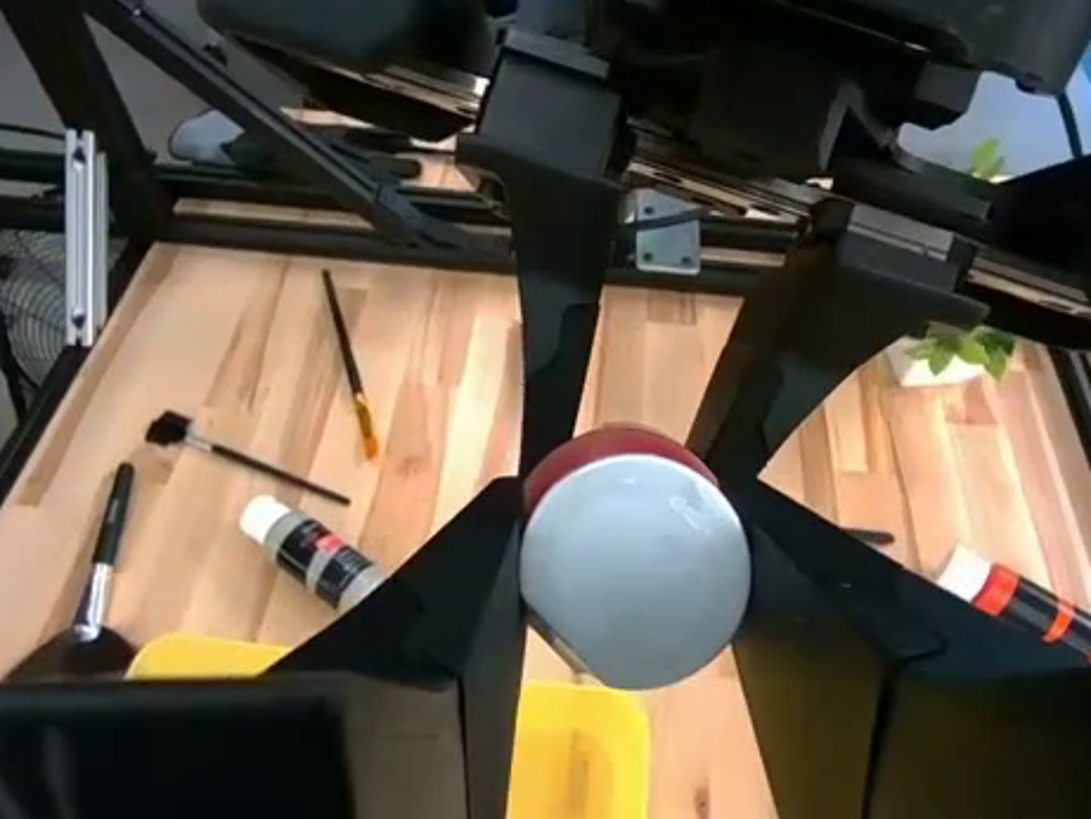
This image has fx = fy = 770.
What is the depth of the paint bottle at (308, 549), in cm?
44.0
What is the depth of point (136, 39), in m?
0.484
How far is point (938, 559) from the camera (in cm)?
49.4
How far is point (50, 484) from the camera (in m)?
0.498
